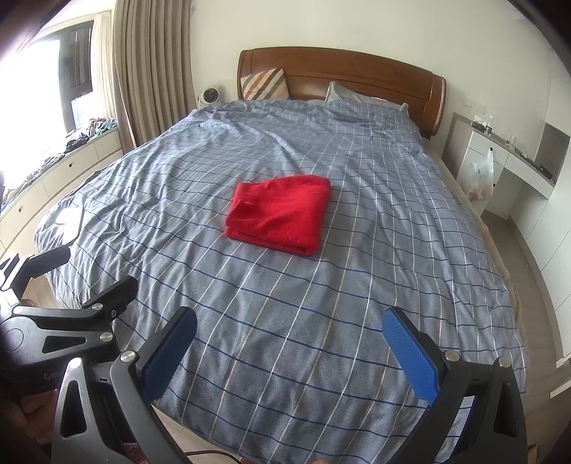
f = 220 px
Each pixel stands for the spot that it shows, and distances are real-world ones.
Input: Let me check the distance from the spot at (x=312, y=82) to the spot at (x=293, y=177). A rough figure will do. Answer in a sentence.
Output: The Euclidean distance from the spot at (x=312, y=82) to the spot at (x=293, y=177) measures 144 centimeters.
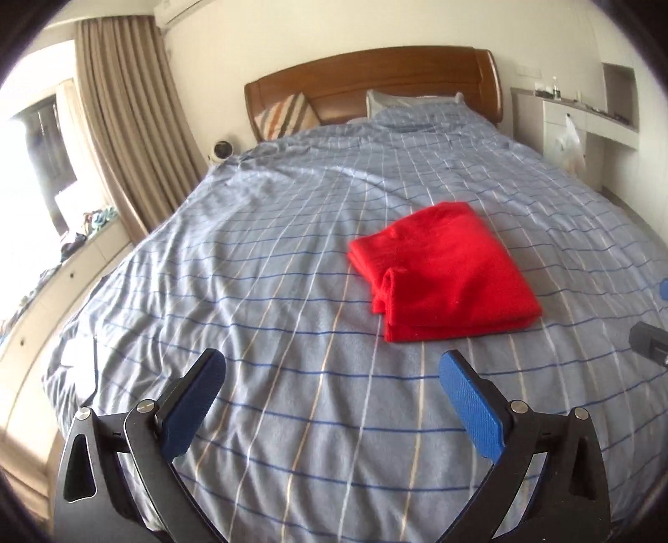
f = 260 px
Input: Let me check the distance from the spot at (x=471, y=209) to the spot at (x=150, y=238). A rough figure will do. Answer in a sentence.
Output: The Euclidean distance from the spot at (x=471, y=209) to the spot at (x=150, y=238) measures 84 centimeters.
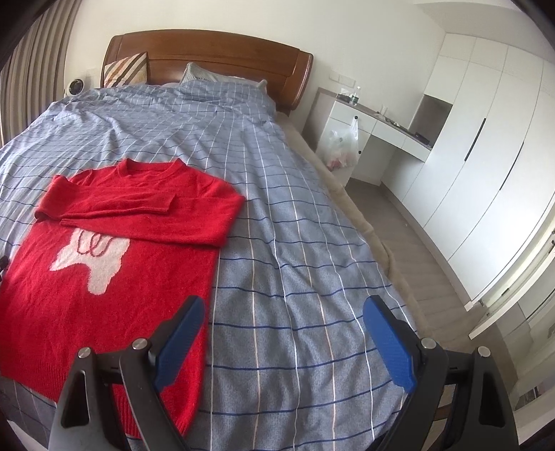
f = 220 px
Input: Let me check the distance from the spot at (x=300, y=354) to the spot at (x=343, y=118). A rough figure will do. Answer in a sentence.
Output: The Euclidean distance from the spot at (x=300, y=354) to the spot at (x=343, y=118) measures 161 centimeters.
